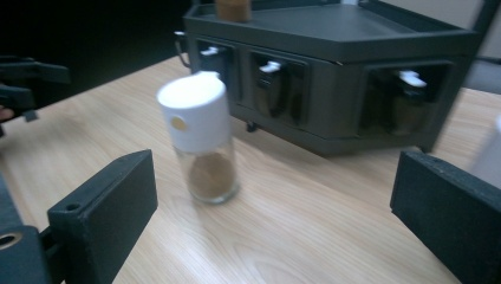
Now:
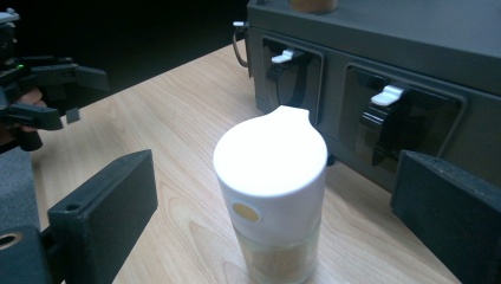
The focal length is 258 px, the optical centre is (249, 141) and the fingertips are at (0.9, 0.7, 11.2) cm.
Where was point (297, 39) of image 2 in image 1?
[219, 38]
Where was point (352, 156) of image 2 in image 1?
[262, 117]
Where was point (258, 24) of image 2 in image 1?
[193, 30]
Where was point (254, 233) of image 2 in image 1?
[185, 143]
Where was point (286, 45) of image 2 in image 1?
[212, 43]
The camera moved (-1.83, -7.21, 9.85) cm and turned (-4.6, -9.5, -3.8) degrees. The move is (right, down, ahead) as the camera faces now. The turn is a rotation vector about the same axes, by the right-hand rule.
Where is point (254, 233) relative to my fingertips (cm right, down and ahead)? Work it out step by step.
Same point in image 1: (185, 143)
Lens distortion: small
With the camera's turn undone = (185, 143) rotated by (4.6, 9.5, 3.8) degrees = (230, 120)
Shift in y = 120 - 233 = -113 px
Pixels from centre = 120 - 141 = -21 px
Depth = (focal length · move down - pixels from centre · move ahead) / shift = (258 · (-7.21) - (-21) · 9.85) / (-113) = (-1860.18 - (-206.85)) / (-113) = -1653.33 / (-113) = 14.6 cm
Right of the camera = (x - centre x) · depth / focal length = (254 - 249) · 14.6 / 258 = 0.3 cm
Down from the camera = (y - centre y) · depth / focal length = (233 - 141) · 14.6 / 258 = 5.2 cm
From the fingertips = (right, down, depth) - fingertips = (0.3, 5.2, 14.6) - (0.9, 0.7, 11.2) = (-0.6, 4.5, 3.4) cm
Would closing now pinch that exact spot? no
